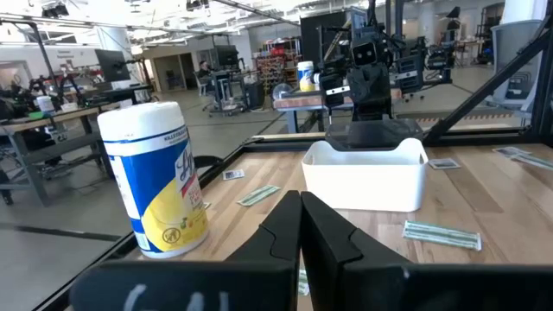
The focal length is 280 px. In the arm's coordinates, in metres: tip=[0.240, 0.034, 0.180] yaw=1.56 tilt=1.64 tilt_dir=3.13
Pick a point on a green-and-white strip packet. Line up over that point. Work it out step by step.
Green-and-white strip packet: pixel (423, 231)
Spot straight below the gripper: below the image
Error right in the image ≈ 0.166 m
Error up in the image ≈ 0.238 m
Image right, in the arm's axes = (cos(yaw), sin(yaw)) = (cos(1.56), sin(1.56)) = (0.011, 1.000)
Image up, in the arm's axes = (-sin(yaw), cos(yaw)) = (-1.000, 0.011)
Move = error right × image right + error up × image up = 0.166 × (0.011, 1.000) + 0.238 × (-1.000, 0.011) = (-0.236, 0.169) m
Target = tip + move = (0.240, 0.034) + (-0.236, 0.169) = (0.004, 0.203) m
Length of the move = √((-0.236)² + 0.169²) = 0.290 m
Lined up already (within 0.02 m)? 0.290 ≥ 0.02, so no
